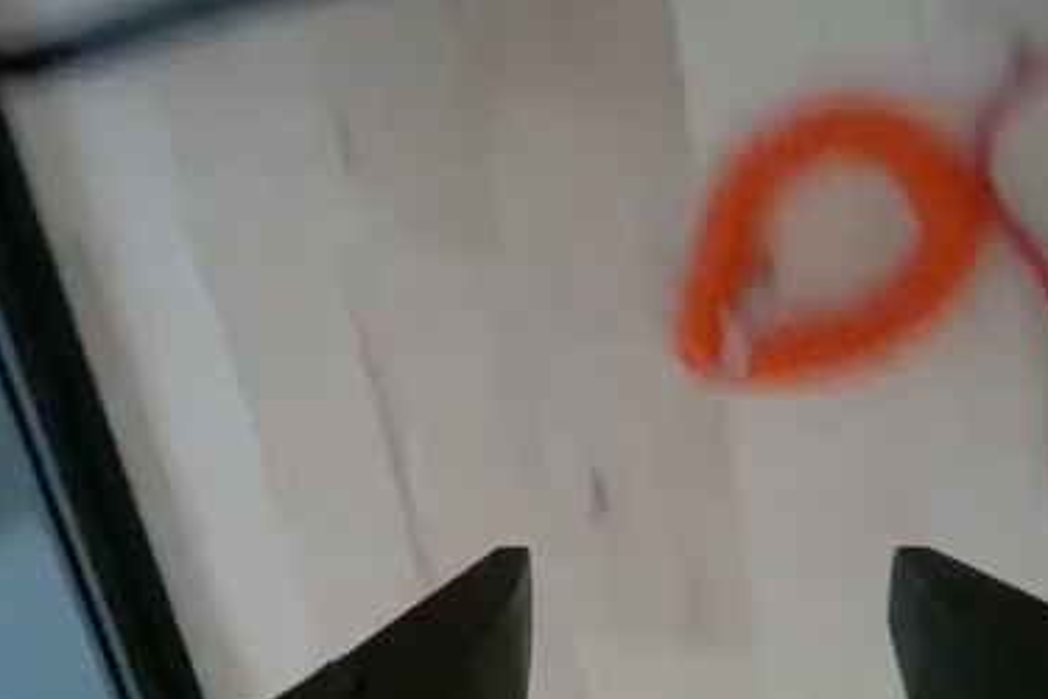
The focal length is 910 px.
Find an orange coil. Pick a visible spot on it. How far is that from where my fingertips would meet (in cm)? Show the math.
Where the fingertips would meet: pixel (709, 578), depth ≈ 11.0 cm
Orange coil: pixel (856, 130), depth ≈ 15.1 cm
Ahead = object depth − fingertip depth = 15.1 − 11.0 = 4.1 cm
Right of the fingertips ≈ 2.9 cm
Down from the fingertips ≈ -6.8 cm
Straight-line distance = √(ahead² + right² + down²) = √(4.1² + 2.9² + (-6.8)²) = 8.5 cm
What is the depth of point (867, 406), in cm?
16.6
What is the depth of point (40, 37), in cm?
23.2
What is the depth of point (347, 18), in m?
0.188
